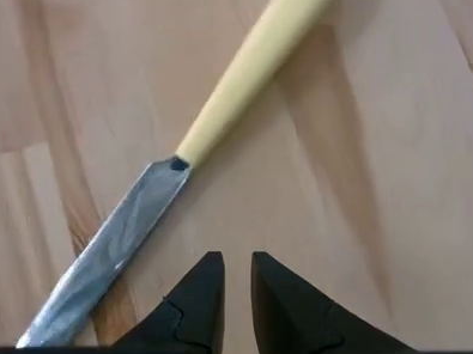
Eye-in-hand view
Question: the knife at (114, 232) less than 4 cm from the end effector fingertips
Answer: No.

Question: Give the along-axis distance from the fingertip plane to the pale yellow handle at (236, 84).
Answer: 0.059 m.

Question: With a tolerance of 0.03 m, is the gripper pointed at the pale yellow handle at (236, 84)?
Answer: No.

